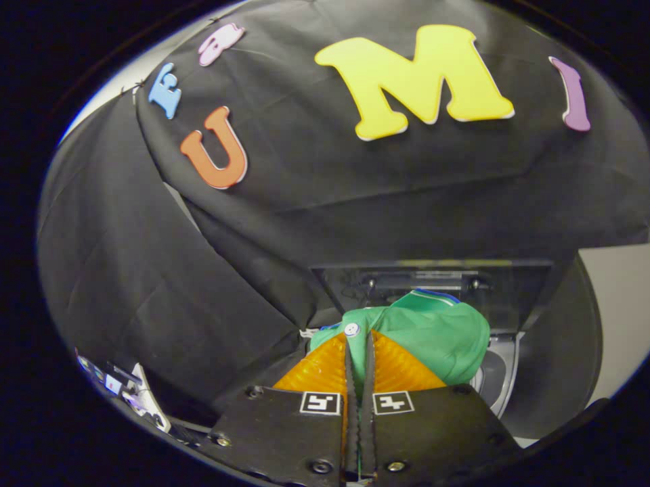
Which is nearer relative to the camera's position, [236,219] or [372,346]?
[372,346]

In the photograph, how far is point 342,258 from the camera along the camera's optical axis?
80.3 centimetres

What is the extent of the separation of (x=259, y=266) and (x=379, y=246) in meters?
0.620

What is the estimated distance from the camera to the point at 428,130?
0.366 meters

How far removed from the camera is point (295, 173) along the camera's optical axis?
1.928 ft

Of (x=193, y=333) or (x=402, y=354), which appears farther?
(x=193, y=333)

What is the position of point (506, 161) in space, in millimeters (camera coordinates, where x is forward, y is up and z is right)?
(335, 224, 404)

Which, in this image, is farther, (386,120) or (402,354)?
(386,120)

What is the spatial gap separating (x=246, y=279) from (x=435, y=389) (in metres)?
1.123

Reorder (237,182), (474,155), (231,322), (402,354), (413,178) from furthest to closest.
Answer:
1. (231,322)
2. (237,182)
3. (413,178)
4. (474,155)
5. (402,354)

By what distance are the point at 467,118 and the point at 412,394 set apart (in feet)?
1.669

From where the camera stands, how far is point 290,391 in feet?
0.213

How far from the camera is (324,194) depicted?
60.9cm

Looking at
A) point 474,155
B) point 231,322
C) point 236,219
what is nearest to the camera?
point 474,155

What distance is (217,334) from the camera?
0.984m

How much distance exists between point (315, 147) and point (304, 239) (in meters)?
0.387

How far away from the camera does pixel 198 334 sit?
907 mm

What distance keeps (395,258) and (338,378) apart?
26.40 inches

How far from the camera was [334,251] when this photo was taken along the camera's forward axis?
79.0 centimetres

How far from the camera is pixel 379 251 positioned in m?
0.712

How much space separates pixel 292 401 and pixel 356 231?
0.638m

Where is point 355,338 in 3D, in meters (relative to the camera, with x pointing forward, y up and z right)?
(0.120, -0.066, 0.016)

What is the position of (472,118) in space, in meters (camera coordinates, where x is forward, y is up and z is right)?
(0.297, 0.306, 0.289)
